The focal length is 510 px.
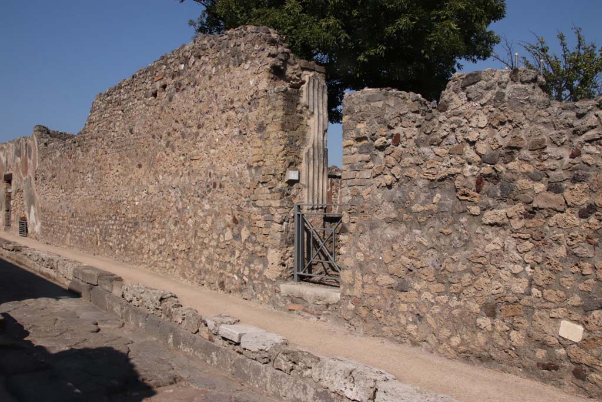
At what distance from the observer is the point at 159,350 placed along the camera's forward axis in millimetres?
5500

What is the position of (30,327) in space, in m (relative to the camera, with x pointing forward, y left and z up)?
(6.17, 3.24, -1.51)

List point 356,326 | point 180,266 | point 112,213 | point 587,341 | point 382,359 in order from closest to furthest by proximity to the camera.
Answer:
point 587,341 < point 382,359 < point 356,326 < point 180,266 < point 112,213

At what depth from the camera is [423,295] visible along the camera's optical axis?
4715 millimetres

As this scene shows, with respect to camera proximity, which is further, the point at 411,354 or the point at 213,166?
the point at 213,166

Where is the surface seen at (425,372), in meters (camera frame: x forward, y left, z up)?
(4.10, -0.99, -1.37)

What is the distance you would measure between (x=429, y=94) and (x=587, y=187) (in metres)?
10.7

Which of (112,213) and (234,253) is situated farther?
(112,213)

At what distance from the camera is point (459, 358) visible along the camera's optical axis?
4.40 m

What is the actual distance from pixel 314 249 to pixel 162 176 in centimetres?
365

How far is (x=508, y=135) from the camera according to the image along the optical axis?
426cm

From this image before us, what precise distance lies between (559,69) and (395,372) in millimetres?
13541

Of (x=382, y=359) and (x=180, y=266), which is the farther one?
(x=180, y=266)

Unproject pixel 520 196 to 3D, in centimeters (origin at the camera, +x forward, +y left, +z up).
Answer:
(416, -177, 4)

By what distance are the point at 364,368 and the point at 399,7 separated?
32.0ft

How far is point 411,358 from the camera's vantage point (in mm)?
4477

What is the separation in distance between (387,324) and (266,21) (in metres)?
10.0

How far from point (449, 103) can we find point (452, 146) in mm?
398

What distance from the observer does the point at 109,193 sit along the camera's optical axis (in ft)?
37.0

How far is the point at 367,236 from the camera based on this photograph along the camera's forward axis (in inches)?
208

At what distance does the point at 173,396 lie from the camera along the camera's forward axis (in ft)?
14.1

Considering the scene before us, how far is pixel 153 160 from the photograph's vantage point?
9.49m

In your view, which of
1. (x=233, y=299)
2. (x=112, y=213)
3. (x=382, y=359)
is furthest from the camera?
(x=112, y=213)
